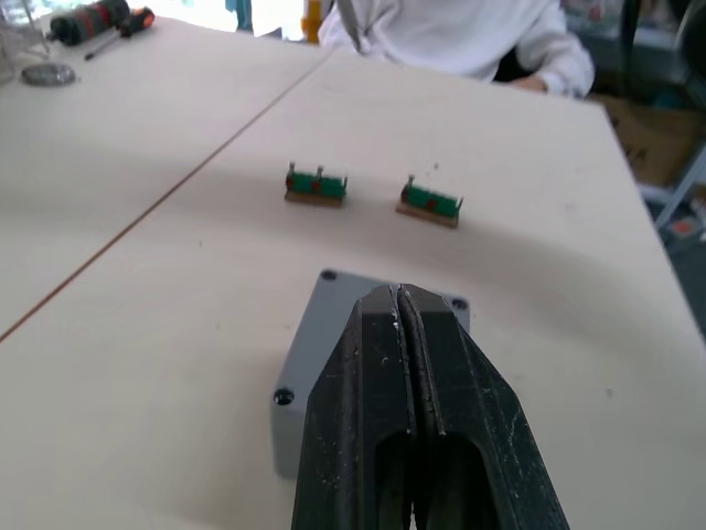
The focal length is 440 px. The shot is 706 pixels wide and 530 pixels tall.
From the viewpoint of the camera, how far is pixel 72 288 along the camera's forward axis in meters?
0.24

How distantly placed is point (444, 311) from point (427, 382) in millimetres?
16

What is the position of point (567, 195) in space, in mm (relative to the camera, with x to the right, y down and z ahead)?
(197, -62, 399)

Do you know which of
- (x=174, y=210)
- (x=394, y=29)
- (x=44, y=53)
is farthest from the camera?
(x=394, y=29)

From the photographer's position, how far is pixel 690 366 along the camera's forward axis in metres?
0.26

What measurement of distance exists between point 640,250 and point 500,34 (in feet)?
2.14

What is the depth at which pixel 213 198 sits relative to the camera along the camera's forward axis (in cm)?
32.6

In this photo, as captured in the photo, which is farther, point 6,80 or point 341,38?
point 341,38

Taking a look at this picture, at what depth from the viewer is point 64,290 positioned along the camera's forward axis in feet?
0.80

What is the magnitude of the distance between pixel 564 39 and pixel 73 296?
95.7 centimetres

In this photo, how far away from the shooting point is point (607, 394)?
0.24 metres

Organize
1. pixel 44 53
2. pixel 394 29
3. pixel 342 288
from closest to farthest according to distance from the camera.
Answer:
pixel 342 288
pixel 44 53
pixel 394 29

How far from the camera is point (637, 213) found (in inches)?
15.44

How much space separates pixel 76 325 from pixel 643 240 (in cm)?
41.6

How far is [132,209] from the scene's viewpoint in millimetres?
304

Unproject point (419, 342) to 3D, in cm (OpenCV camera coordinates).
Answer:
(1.1, 1.3, 7.0)

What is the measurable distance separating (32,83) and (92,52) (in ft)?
0.34

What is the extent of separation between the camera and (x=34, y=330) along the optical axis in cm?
22.1

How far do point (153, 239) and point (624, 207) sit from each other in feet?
1.32

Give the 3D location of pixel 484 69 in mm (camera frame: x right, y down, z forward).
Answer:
(256, -380, 844)

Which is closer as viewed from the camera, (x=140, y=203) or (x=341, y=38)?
(x=140, y=203)

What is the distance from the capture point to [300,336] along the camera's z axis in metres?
0.17
